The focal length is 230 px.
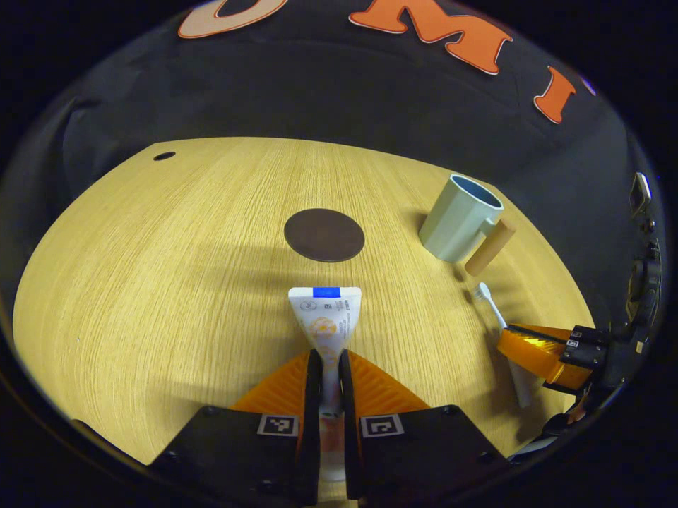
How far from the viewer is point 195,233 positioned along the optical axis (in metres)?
0.218

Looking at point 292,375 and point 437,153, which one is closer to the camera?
point 292,375

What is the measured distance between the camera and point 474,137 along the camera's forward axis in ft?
1.534

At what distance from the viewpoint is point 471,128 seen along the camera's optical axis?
1.445ft

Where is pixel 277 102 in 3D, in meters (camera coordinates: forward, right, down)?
(0.373, -0.125, -0.375)

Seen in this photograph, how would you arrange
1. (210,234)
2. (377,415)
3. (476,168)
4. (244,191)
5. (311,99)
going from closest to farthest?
(377,415), (210,234), (244,191), (311,99), (476,168)

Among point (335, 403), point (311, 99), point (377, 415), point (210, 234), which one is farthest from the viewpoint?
point (311, 99)

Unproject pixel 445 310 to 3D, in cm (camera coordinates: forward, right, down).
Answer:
(21.7, 11.5, 6.8)

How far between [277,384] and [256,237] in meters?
0.185

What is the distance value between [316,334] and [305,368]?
0.023 metres

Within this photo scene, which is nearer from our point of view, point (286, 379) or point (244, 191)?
point (286, 379)

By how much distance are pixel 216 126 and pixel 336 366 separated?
575 mm

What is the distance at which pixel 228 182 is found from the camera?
0.982ft

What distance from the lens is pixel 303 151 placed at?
42.6 centimetres

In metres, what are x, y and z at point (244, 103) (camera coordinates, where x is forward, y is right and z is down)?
(0.357, -0.199, -0.378)

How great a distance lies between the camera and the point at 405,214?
1.073 feet

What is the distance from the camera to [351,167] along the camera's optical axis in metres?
0.410

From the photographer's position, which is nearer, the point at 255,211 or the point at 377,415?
the point at 377,415

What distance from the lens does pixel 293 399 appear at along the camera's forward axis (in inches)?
2.80

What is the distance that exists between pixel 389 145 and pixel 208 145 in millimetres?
435

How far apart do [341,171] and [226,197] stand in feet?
0.695

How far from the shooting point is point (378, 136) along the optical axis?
1.583 ft

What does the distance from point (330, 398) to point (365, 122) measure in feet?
1.841
